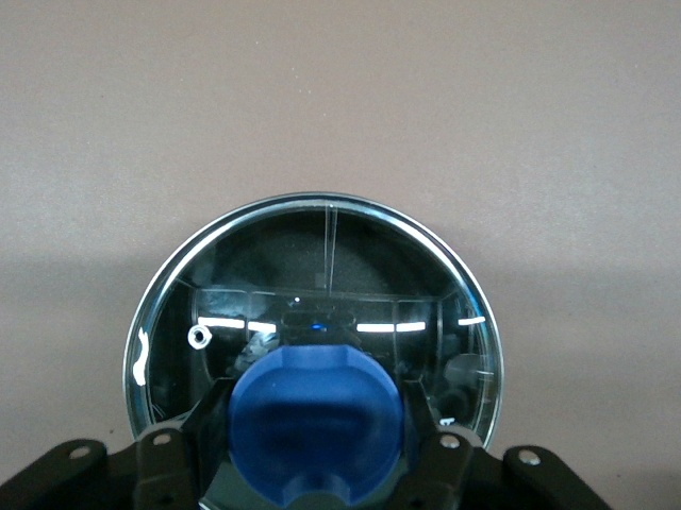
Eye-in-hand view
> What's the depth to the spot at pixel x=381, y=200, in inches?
10.5 inches
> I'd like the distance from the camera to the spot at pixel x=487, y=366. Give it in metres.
0.188 metres
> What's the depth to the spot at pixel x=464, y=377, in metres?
0.192 metres
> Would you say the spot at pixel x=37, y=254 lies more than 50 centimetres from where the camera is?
no
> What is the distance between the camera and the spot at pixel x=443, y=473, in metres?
0.096 metres
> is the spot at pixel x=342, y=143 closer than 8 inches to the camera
no
